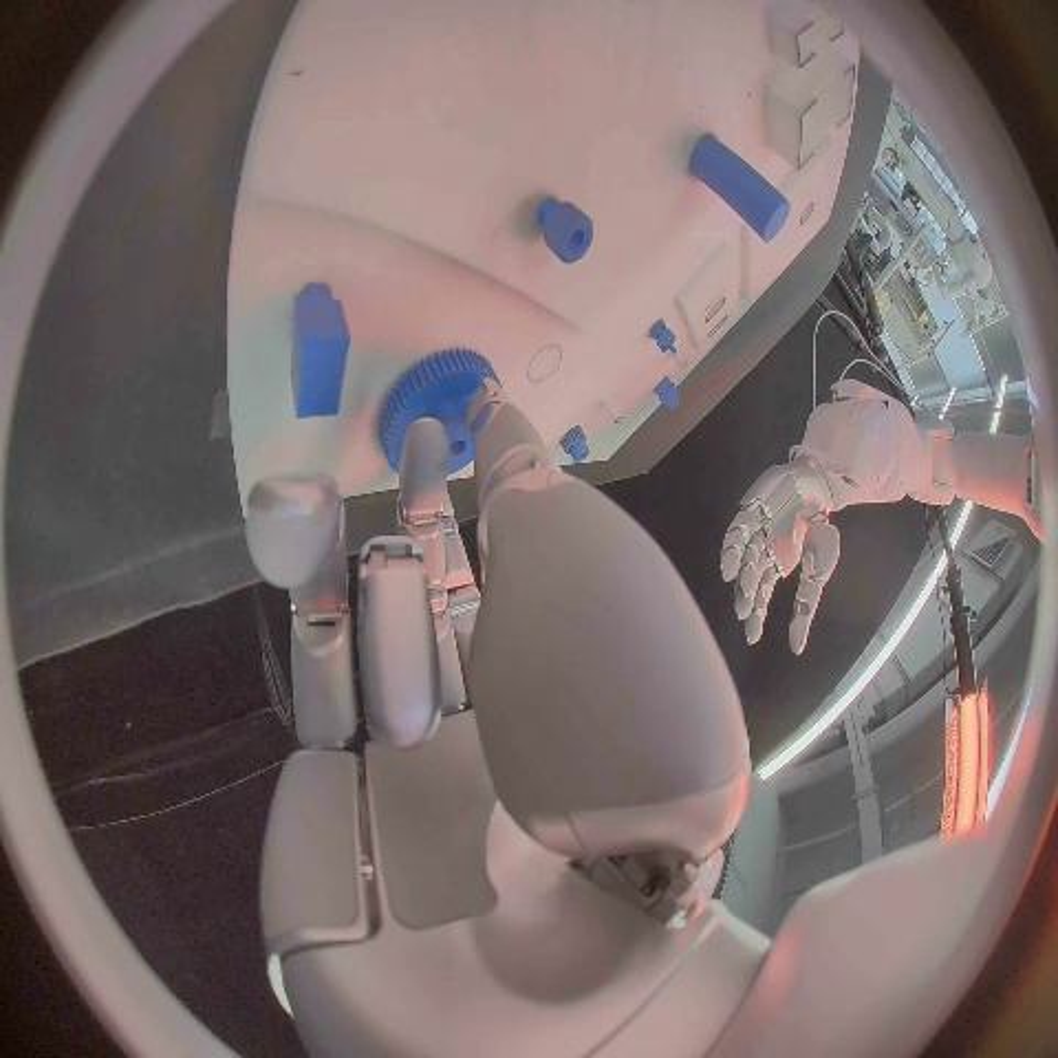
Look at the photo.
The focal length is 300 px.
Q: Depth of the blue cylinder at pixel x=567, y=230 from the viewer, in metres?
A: 0.068 metres.
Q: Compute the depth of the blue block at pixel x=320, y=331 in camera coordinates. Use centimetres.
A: 5.8 centimetres.
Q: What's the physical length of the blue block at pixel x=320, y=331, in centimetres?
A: 3.1 centimetres.
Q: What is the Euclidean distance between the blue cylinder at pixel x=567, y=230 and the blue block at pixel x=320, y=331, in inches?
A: 2.7 inches.
